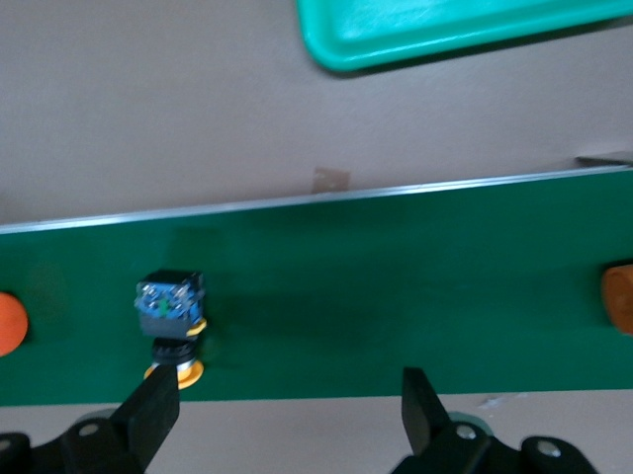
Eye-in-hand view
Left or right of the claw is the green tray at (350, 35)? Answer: right
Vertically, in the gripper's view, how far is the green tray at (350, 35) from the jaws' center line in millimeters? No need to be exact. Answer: 194mm up
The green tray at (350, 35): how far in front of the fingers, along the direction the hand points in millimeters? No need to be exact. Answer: 136mm
